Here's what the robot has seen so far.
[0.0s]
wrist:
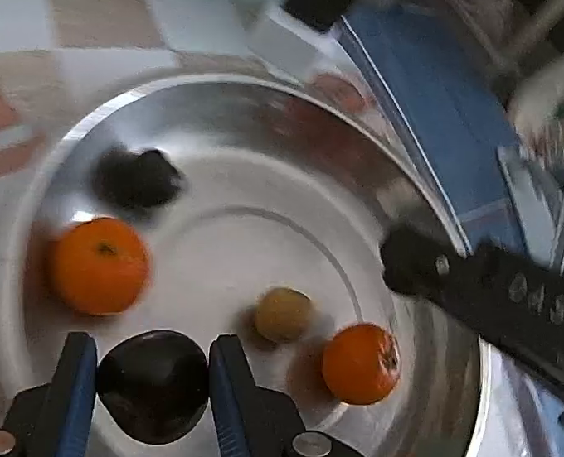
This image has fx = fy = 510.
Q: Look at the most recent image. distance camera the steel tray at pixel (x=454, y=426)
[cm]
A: 23.1 centimeters.
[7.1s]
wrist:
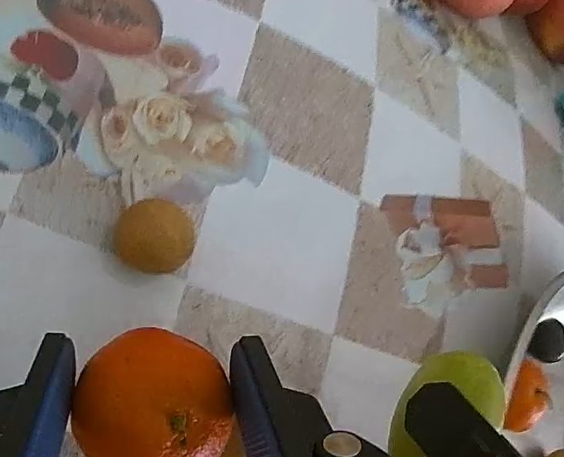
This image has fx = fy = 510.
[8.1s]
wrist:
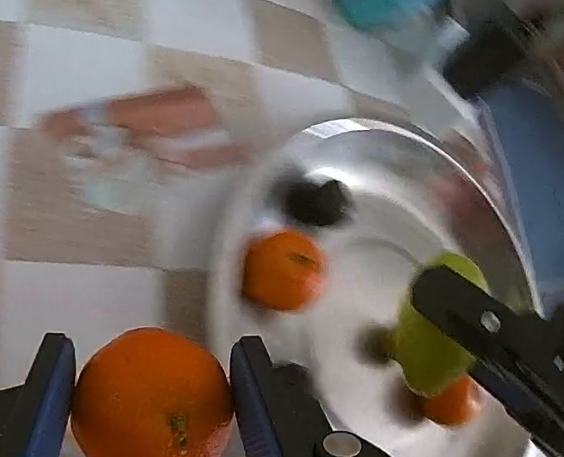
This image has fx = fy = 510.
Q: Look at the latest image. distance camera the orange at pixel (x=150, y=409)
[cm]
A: 10.3 centimeters.
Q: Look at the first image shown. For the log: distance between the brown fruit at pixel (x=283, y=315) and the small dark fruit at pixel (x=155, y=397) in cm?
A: 10.4 centimeters.
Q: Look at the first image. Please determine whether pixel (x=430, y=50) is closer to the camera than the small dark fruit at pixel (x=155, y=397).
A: Nope.
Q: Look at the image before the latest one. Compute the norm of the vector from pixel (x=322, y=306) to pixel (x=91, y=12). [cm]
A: 15.2 centimeters.
